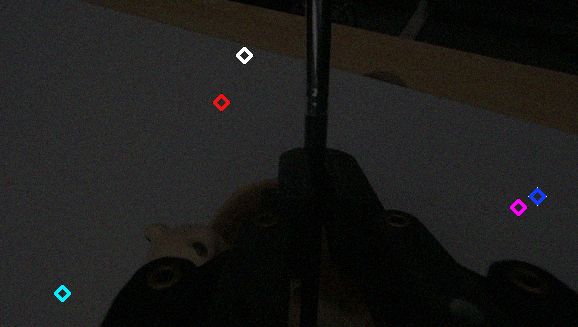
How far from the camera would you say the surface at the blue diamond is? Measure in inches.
7.6
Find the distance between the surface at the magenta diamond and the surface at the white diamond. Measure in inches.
10.4
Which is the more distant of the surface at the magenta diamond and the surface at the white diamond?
surface at the white diamond
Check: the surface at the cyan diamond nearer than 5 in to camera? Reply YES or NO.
NO
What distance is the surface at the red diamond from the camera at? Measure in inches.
10.6
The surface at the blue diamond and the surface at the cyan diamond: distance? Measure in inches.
12.4
